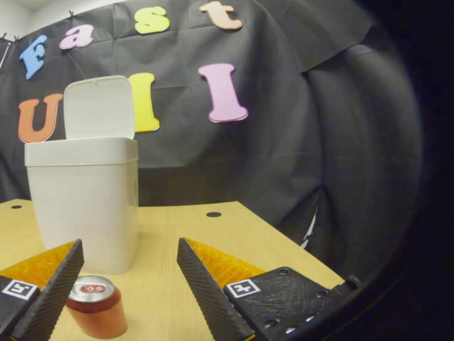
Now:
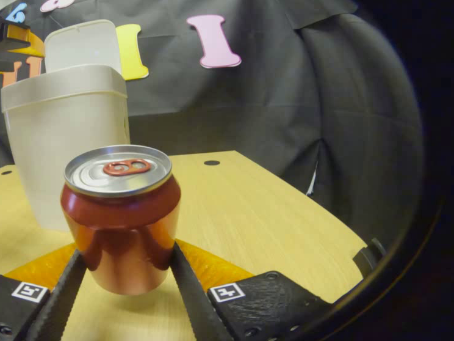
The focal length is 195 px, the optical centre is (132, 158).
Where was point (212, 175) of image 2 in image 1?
[212, 226]
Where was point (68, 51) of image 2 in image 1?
[85, 103]
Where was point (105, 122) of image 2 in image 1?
[118, 190]
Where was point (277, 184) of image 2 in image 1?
[271, 234]
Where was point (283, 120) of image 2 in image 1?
[285, 170]
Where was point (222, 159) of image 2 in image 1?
[224, 210]
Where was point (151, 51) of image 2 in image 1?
[163, 103]
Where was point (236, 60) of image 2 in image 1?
[243, 113]
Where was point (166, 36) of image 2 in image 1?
[178, 88]
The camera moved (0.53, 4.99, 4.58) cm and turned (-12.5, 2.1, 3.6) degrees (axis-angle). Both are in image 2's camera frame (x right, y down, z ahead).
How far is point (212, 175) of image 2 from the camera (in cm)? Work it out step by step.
Match in image 1: (212, 226)
Lens distortion: too large to triangulate
Estimated depth ≈ 51.3 cm
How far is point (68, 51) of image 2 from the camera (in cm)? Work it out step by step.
Match in image 1: (85, 103)
Lens distortion: too large to triangulate
Estimated depth ≈ 39.3 cm
